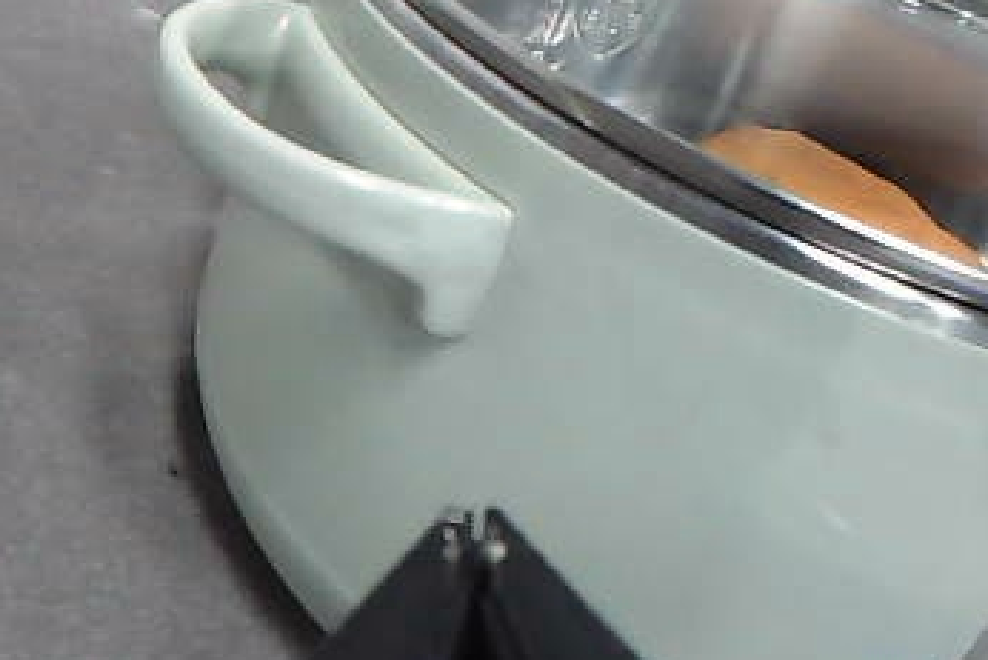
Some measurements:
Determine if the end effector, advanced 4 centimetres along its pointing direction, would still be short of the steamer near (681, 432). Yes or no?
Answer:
yes
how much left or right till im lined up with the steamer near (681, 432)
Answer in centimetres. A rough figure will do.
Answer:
right 3 centimetres
